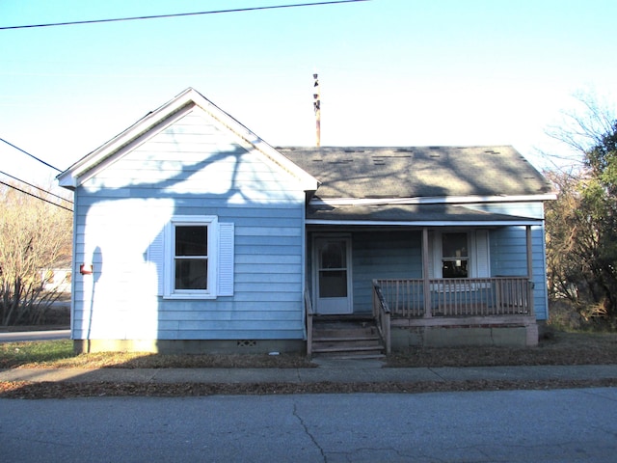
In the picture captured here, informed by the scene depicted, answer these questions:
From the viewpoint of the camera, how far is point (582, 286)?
1784 centimetres

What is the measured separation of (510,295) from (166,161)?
27.4 ft

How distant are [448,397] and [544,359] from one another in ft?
11.4

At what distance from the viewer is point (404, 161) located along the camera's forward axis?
14953mm

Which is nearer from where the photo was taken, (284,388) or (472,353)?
(284,388)

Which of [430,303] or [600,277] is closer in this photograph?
[430,303]

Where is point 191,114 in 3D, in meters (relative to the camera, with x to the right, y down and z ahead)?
(-2.37, -2.37, 10.35)

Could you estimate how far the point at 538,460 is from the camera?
462 centimetres

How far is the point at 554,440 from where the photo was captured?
204 inches

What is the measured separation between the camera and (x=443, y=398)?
6.89 metres

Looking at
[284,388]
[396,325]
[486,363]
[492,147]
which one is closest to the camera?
[284,388]

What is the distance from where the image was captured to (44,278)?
27.1 meters

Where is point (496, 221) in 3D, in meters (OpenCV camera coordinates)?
(4.02, -0.22, 10.89)

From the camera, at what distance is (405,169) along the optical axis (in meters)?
14.4

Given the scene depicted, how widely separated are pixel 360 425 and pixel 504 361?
4753mm

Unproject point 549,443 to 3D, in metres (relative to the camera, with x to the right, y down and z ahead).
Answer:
(2.40, 2.11, 5.09)

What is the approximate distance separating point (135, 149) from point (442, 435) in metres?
7.86

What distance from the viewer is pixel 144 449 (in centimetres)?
491

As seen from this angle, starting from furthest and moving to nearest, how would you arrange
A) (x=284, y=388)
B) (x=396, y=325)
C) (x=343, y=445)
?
1. (x=396, y=325)
2. (x=284, y=388)
3. (x=343, y=445)

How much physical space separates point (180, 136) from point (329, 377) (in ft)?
18.3

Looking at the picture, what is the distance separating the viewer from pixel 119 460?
4598 mm

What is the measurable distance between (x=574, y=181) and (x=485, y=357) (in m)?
13.5

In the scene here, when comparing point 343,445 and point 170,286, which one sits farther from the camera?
point 170,286
